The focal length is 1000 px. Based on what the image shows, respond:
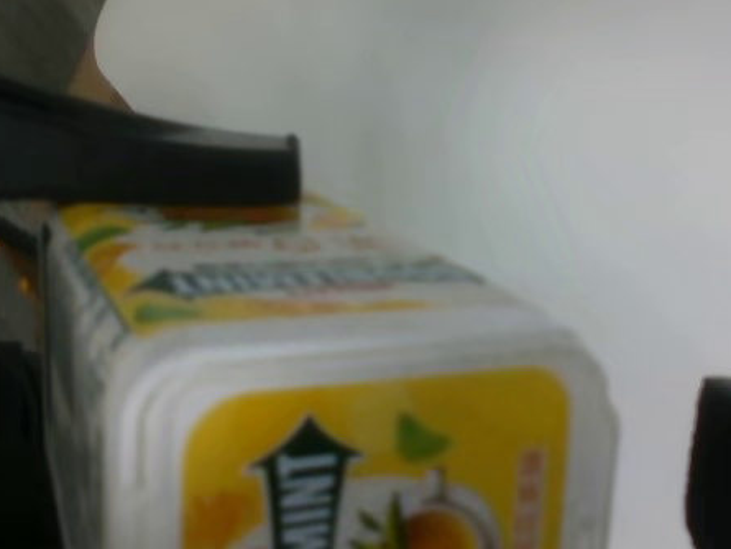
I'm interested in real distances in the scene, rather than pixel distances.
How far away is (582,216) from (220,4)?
10.23 inches

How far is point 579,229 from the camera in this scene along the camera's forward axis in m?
0.384

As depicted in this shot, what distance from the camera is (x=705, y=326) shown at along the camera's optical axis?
1.146 feet

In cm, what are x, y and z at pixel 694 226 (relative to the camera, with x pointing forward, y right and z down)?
(35.4, 11.6, -1.7)

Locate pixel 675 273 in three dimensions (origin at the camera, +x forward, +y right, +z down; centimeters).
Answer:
(35.7, 11.0, 0.0)

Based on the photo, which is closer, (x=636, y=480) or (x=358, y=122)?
(x=636, y=480)

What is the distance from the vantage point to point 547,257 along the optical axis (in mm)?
393

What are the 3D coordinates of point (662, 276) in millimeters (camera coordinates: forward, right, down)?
(361, 107, 1)

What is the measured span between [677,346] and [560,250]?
0.059 m

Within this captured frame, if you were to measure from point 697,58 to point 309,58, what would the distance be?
7.95 inches

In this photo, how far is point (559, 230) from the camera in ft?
1.278

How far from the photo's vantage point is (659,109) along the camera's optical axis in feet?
1.197

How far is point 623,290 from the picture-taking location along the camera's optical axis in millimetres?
370

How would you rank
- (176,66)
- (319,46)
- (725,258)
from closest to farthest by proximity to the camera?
(725,258) < (319,46) < (176,66)

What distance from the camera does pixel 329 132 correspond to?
0.481 metres

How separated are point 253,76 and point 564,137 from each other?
19.5 cm

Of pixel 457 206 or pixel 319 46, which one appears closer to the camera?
pixel 457 206

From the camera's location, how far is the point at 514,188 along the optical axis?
1.328 ft

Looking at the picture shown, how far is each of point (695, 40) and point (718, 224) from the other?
0.067 m

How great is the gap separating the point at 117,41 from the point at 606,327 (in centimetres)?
37.6

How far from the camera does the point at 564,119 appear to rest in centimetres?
39.1

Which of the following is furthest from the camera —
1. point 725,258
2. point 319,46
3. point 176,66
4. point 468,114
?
point 176,66

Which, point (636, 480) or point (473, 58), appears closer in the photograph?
point (636, 480)
